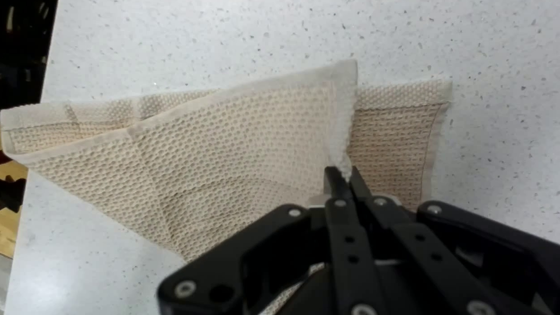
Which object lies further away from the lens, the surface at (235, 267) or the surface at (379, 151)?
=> The surface at (379, 151) is more distant.
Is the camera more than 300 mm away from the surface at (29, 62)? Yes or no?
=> Yes
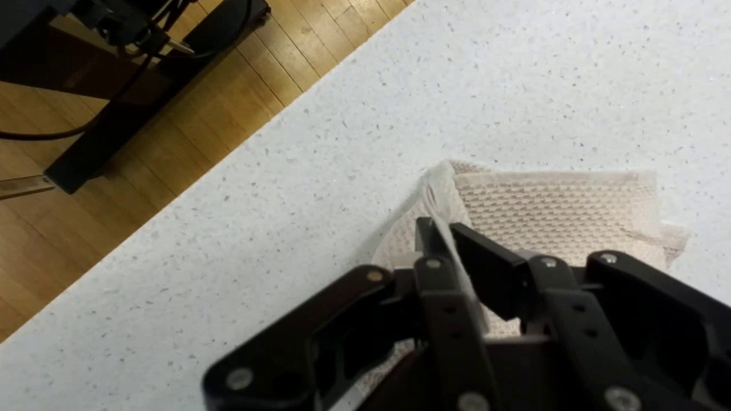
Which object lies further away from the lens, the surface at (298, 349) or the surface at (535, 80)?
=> The surface at (535, 80) is more distant.
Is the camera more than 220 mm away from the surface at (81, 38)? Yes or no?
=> Yes
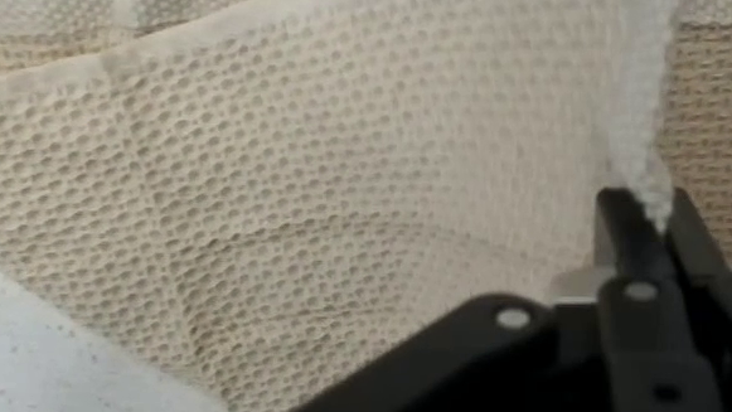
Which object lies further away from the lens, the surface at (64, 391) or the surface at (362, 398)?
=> The surface at (64, 391) is more distant.
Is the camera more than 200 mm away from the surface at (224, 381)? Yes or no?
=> Yes
